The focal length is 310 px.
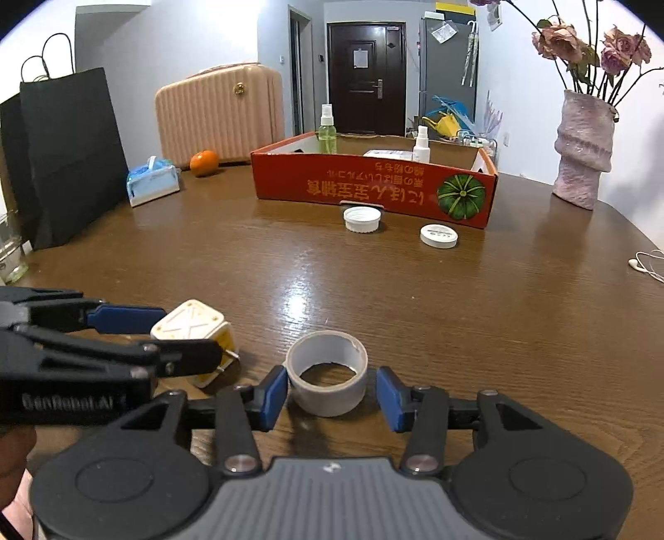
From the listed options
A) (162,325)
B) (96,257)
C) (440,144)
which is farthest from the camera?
(440,144)

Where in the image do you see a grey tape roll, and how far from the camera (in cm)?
[328,372], 18.3 cm

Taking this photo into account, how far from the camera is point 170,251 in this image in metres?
0.323

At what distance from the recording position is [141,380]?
0.088 meters

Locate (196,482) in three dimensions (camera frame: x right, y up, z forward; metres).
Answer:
(-0.028, -0.038, 0.050)

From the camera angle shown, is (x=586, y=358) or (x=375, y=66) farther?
(x=375, y=66)

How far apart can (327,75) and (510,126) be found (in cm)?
364.8

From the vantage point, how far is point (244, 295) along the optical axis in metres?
0.250

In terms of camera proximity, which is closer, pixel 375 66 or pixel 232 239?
pixel 232 239

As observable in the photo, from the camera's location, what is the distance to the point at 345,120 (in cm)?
430.2

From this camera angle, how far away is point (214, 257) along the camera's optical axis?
30.5cm

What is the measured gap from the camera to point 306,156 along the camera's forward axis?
0.369 meters

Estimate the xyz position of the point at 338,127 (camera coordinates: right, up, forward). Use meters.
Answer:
(0.096, 2.701, 4.396)

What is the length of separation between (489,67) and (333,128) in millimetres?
2295

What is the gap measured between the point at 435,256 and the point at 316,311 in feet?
0.460

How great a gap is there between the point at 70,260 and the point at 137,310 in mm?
315

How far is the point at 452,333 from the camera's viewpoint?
209mm

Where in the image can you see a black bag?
(62, 158)

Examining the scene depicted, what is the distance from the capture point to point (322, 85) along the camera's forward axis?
3.866 m
